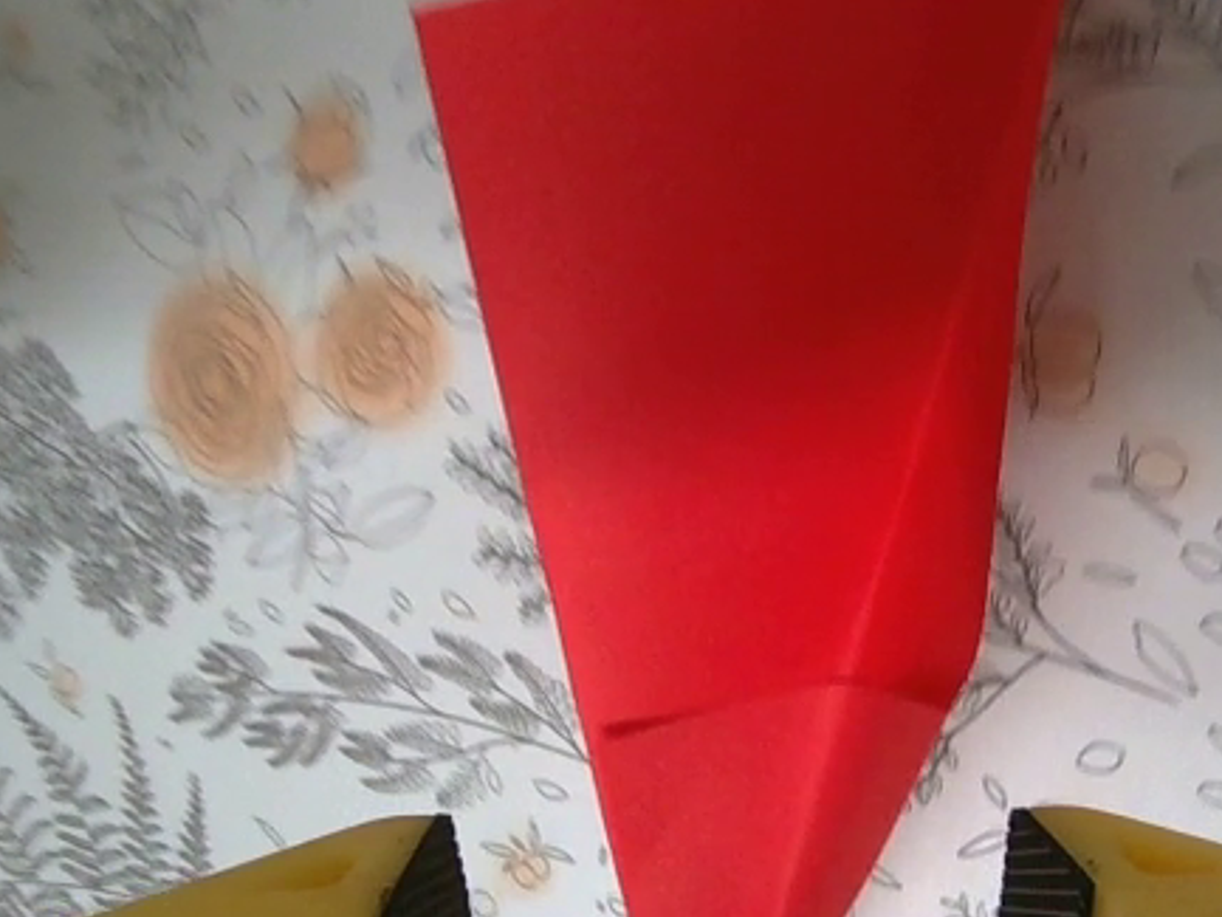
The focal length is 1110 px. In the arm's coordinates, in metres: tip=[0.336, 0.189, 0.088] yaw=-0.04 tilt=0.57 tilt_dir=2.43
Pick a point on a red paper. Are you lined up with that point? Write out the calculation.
Red paper: pixel (743, 162)
Where the gripper would land: (951, 648)
Error right in the picture ≈ -0.025 m
Error up in the picture ≈ 0.068 m
Picture right, in the arm's axes = (cos(yaw), sin(yaw)) = (cos(-0.04), sin(-0.04)) = (0.999, -0.040)
Picture up, in the arm's axes = (-sin(yaw), cos(yaw)) = (0.040, 0.999)
Move = error right × picture right + error up × picture up = -0.025 × (0.999, -0.040) + 0.068 × (0.040, 0.999) = (-0.022, 0.069) m
Goal = tip + move = (0.336, 0.189) + (-0.022, 0.069) = (0.314, 0.258) m
Distance to move = √((-0.022)² + 0.069²) = 0.072 m
Lined up (within 0.02 m)? 0.072 ≥ 0.02, so no
